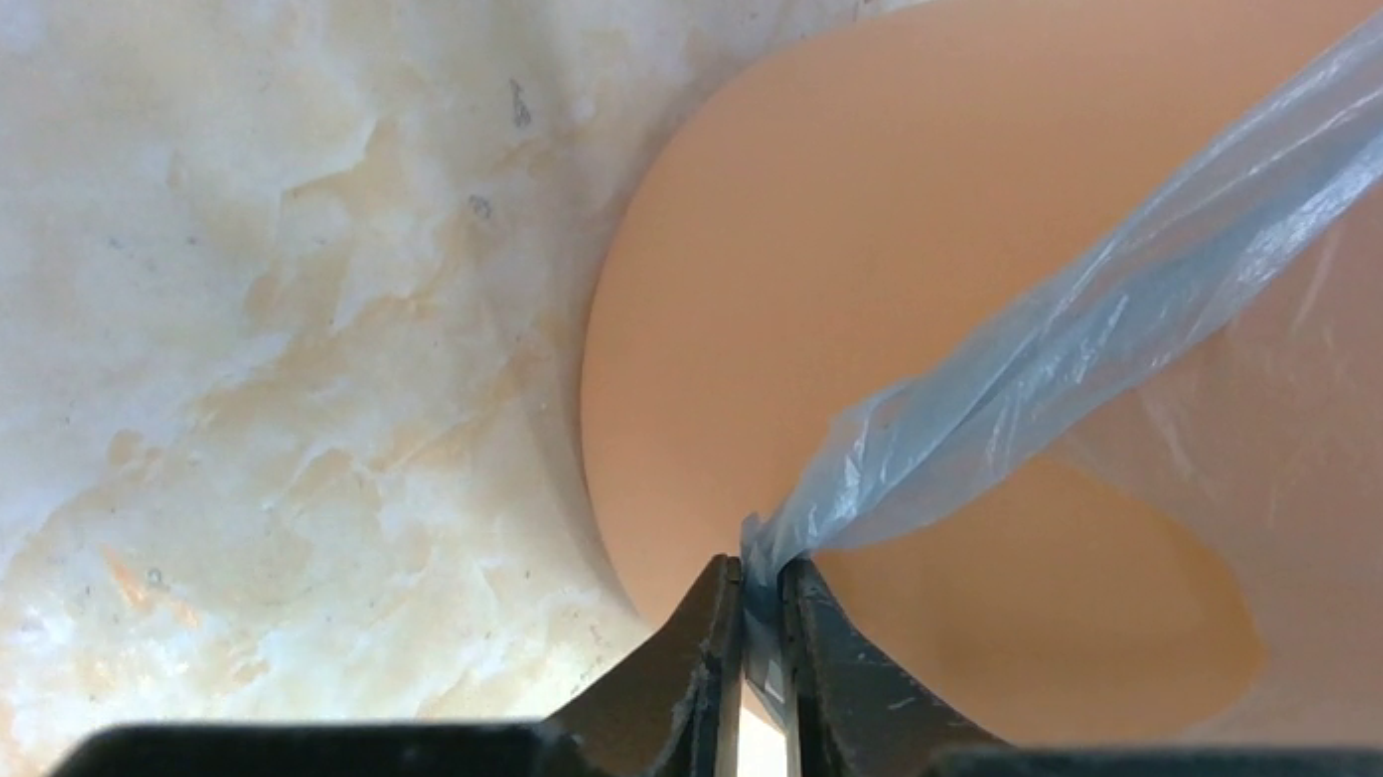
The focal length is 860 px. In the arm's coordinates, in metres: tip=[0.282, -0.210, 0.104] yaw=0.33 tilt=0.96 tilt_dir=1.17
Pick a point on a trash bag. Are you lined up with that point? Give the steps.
Trash bag: pixel (1294, 360)
Going straight down, the gripper lands at: (500, 485)
Error right in the image ≈ 0.039 m
Error up in the image ≈ 0.040 m
Image right, in the arm's axes = (cos(yaw), sin(yaw)) = (cos(0.33), sin(0.33)) = (0.946, 0.324)
Image up, in the arm's axes = (-sin(yaw), cos(yaw)) = (-0.324, 0.946)
Move = error right × image right + error up × image up = 0.039 × (0.946, 0.324) + 0.040 × (-0.324, 0.946) = (0.024, 0.050) m
New position = tip + move = (0.282, -0.210) + (0.024, 0.050) = (0.306, -0.160) m
Length of the move = √(0.024² + 0.050²) = 0.055 m
Lined up (within 0.02 m)? 0.055 ≥ 0.02, so no
